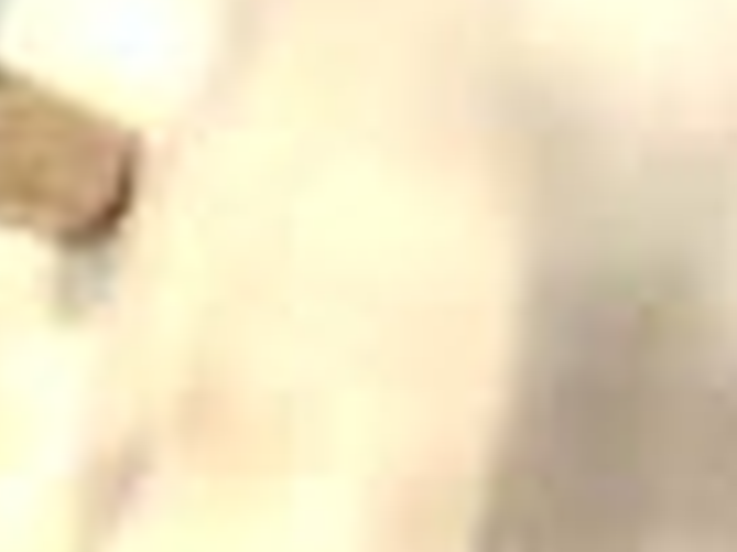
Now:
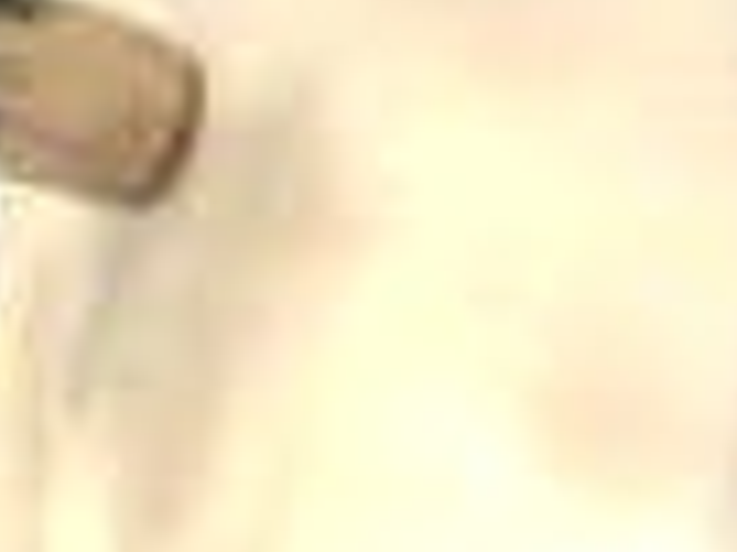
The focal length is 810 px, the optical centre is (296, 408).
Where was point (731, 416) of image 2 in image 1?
[492, 373]
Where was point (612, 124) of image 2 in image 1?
[426, 189]
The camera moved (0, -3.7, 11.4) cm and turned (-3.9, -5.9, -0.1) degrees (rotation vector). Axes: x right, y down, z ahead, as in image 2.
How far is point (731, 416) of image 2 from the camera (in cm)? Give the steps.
In image 1: (492, 373)
Lens distortion: too large to triangulate
Depth: about 19.0 cm
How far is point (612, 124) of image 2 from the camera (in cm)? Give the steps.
In image 1: (426, 189)
Lens distortion: too large to triangulate
Depth: about 22.7 cm
